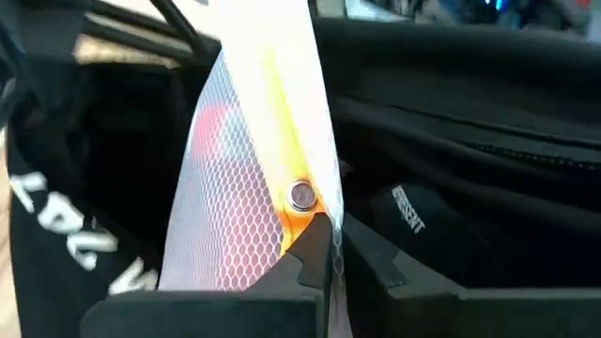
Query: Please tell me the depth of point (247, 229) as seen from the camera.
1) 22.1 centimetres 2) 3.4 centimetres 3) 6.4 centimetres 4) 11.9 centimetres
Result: 4
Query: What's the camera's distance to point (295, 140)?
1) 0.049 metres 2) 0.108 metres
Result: 2
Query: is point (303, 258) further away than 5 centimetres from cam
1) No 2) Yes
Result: 2
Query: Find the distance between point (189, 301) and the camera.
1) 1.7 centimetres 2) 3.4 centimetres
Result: 2
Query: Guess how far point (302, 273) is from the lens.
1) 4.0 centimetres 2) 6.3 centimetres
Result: 2
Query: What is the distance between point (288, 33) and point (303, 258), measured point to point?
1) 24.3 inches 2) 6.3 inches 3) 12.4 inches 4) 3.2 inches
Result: 4
